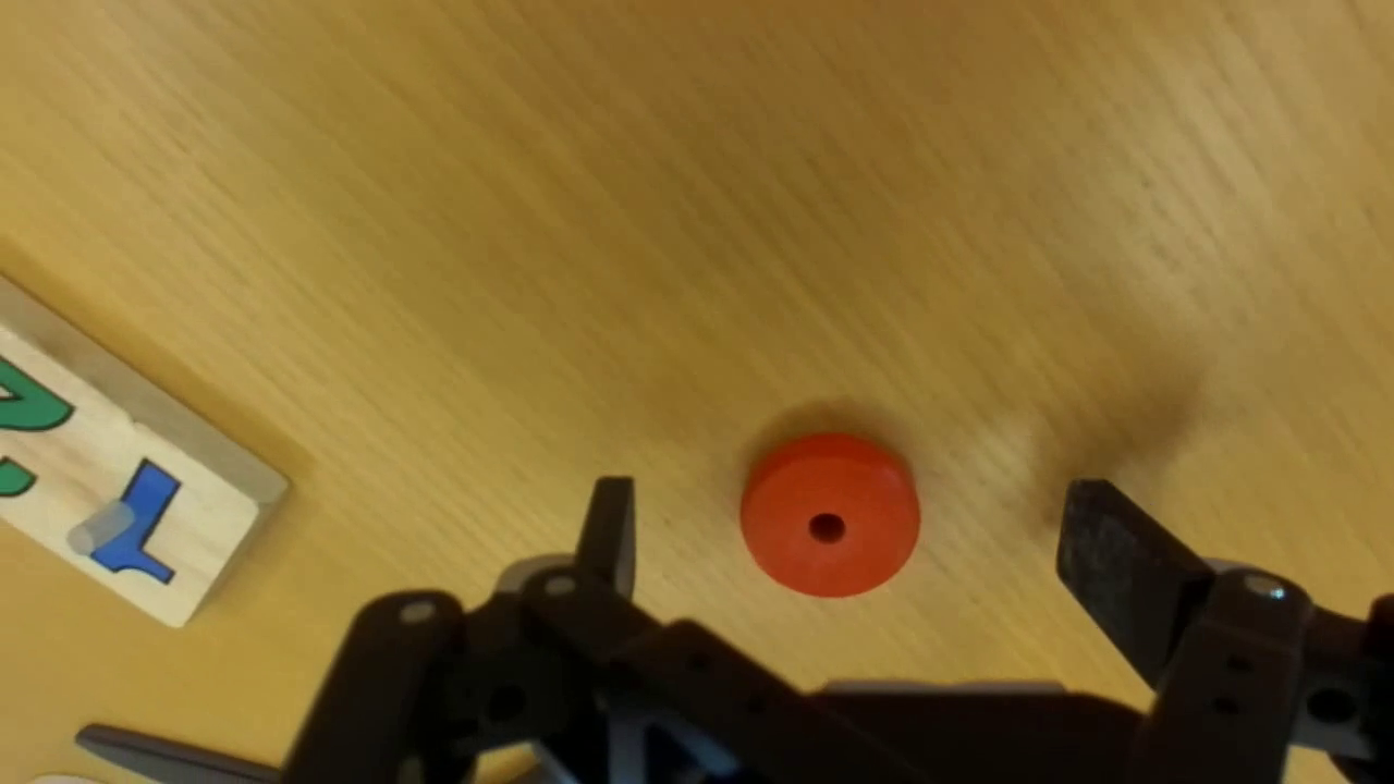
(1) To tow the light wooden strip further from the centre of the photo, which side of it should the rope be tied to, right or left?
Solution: Left.
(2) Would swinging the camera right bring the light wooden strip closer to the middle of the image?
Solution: No.
